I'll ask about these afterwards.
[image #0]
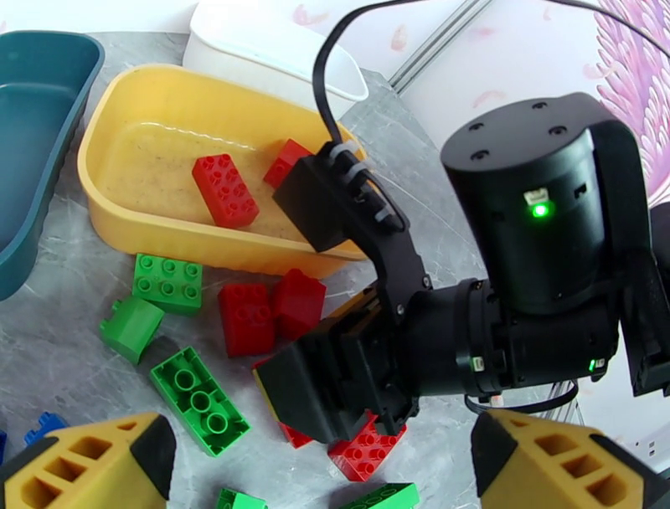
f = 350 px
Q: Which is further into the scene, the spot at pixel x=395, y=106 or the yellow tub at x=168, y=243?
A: It would be the spot at pixel x=395, y=106.
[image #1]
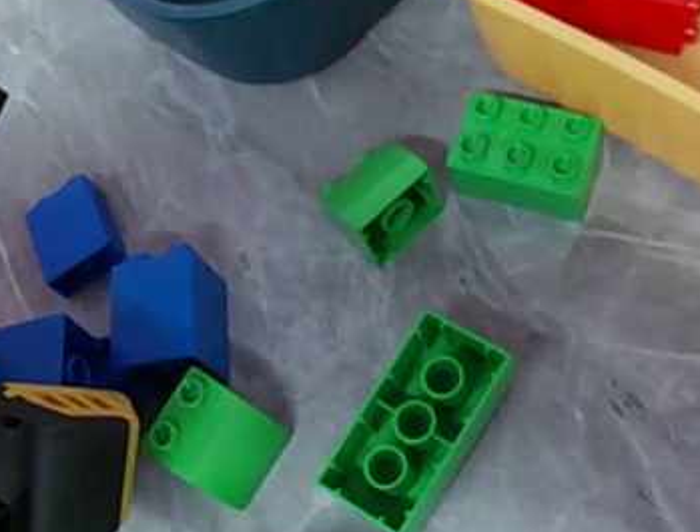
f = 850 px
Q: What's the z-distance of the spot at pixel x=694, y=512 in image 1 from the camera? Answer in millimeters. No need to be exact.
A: Somewhere near 237 mm.
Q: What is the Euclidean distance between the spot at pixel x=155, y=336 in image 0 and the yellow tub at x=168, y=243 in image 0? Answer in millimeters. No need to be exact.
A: Around 63 mm, point to point.
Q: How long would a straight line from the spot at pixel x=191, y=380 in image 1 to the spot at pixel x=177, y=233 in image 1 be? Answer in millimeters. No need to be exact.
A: approx 82 mm
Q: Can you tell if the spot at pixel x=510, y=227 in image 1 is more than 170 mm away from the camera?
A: Yes
